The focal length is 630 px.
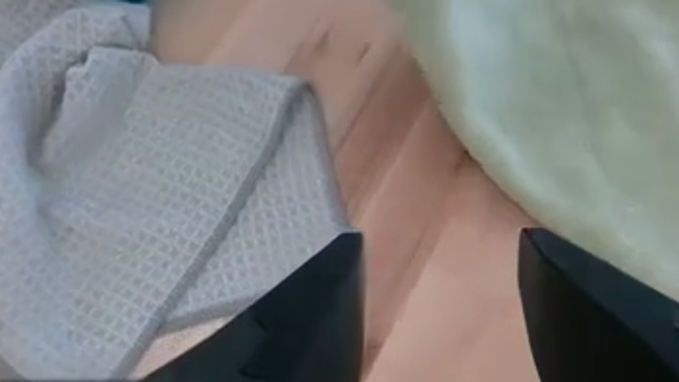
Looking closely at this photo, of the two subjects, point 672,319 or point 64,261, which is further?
point 64,261

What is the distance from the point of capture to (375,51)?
15.11 inches

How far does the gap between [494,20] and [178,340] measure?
0.27 metres

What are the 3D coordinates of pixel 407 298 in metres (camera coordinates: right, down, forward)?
(0.038, 0.058, 0.342)

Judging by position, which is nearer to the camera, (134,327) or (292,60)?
(134,327)

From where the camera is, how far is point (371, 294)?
0.34m

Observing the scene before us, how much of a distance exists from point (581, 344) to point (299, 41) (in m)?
0.33

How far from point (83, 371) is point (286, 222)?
0.13 meters

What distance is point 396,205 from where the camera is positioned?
1.171ft

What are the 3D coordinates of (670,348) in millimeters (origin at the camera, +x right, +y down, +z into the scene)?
(34, 16, 63)

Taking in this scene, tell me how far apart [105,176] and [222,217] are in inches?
2.75

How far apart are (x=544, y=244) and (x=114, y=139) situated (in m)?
0.31

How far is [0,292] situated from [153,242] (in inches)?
2.93

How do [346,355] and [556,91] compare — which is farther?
[556,91]

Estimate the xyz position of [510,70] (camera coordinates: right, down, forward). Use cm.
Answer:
(10.6, -7.5, 37.7)

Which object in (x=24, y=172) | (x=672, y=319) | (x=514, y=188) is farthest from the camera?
(x=514, y=188)

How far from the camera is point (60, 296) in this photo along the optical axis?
34.4 centimetres

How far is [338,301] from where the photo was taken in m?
0.08

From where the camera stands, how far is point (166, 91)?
0.37 meters

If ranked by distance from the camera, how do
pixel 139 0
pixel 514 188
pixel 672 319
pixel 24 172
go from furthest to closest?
pixel 139 0, pixel 514 188, pixel 24 172, pixel 672 319

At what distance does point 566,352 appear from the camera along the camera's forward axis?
3.33 inches

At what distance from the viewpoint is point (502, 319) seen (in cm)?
33.9

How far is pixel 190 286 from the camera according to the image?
344 mm
